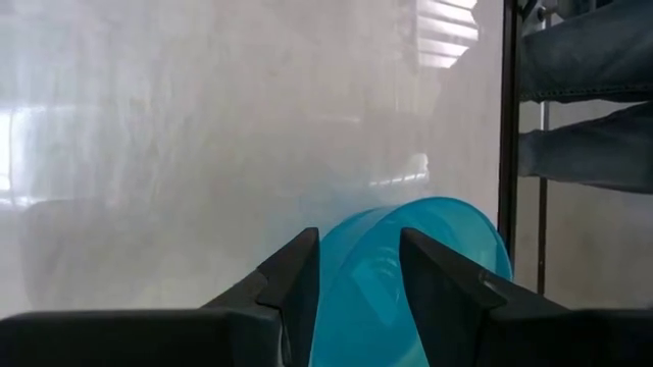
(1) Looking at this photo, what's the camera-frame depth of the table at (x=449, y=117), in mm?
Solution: 210
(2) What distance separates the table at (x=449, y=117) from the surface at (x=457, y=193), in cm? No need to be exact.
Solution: 5
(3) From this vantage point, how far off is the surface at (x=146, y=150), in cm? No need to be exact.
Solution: 12
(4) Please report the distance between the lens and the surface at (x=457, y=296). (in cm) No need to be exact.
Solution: 7
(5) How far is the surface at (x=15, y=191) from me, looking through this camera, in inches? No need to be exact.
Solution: 4
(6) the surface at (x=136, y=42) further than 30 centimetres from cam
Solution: No.
